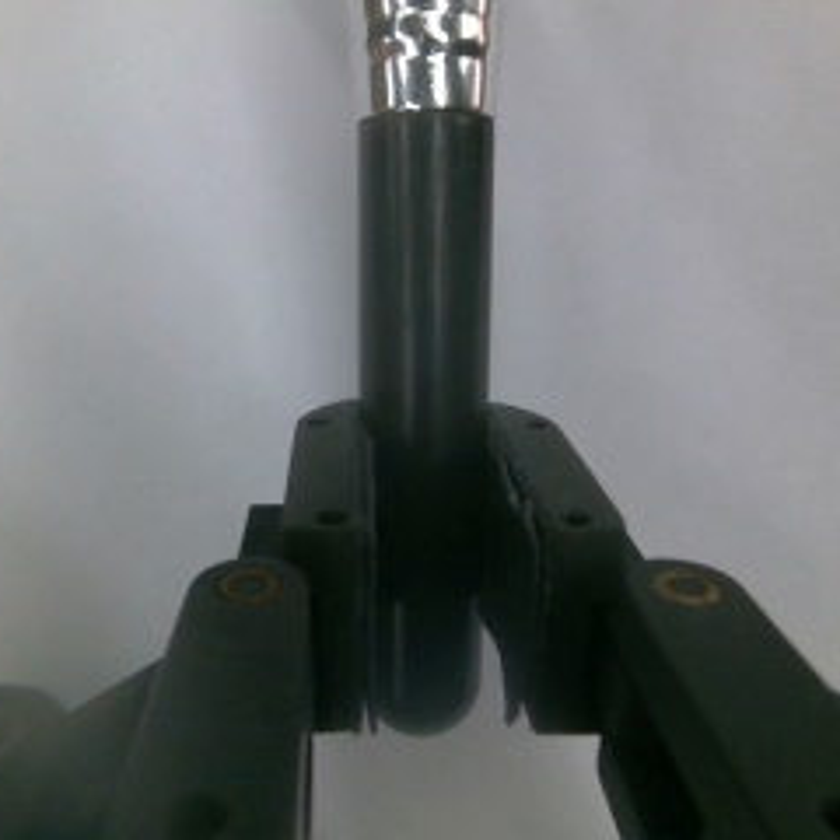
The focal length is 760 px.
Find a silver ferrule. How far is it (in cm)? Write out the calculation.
Pixel: (428, 50)
Opposite edges: (369, 56), (484, 56)
Size in the image = 484 − 369 = 115 px
Real size ≈ 1.1 cm
Depth = focal length × real size / size in the image = 760 × 1.1 / 115 = 7.3 cm
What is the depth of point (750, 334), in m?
0.136
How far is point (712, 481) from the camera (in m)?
0.135
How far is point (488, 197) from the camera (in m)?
0.078
